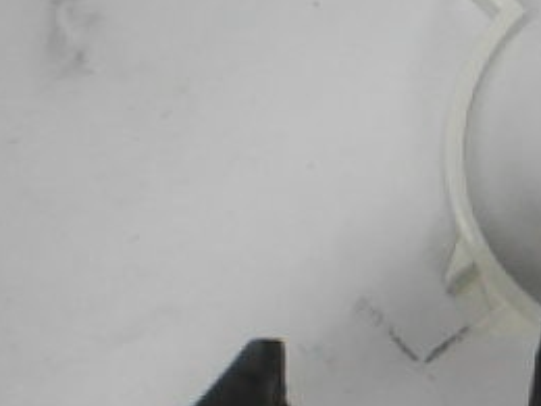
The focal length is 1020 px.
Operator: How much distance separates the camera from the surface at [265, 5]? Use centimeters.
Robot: 31.8 centimeters.
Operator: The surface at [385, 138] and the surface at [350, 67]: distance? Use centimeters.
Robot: 2.4 centimeters.
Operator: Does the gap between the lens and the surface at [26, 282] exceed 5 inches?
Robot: Yep.
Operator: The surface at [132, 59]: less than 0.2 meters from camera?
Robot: Nope.
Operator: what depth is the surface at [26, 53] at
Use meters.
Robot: 0.332 meters.
